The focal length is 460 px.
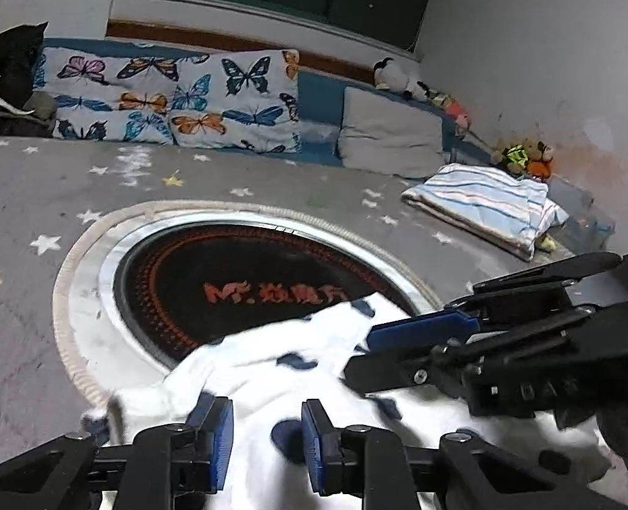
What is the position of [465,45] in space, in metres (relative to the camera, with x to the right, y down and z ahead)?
(1.008, -1.377, 2.631)

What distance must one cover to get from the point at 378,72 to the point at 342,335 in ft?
7.941

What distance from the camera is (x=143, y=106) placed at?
167.9 cm

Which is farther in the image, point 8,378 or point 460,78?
point 460,78

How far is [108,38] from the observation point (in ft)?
6.085

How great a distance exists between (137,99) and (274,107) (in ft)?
1.980

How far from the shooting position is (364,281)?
398mm

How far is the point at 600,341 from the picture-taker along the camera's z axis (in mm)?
130

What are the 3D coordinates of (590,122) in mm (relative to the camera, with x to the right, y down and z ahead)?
(1365, -673, 1861)

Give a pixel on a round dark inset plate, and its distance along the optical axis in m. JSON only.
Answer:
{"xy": [239, 292], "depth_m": 0.328}

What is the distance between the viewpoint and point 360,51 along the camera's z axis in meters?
2.776

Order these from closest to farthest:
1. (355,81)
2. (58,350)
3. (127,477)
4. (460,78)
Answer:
(127,477), (58,350), (355,81), (460,78)

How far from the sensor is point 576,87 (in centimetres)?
191.4

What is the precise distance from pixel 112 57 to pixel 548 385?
1.957 metres

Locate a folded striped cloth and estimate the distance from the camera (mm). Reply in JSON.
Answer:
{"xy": [487, 203], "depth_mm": 620}

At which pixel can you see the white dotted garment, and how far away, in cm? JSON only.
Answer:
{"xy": [264, 359], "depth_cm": 20.4}

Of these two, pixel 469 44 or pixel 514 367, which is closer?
pixel 514 367

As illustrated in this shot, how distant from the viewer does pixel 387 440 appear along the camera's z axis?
10.0 cm

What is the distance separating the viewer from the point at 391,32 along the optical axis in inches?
117.36

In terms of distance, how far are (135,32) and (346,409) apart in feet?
7.554
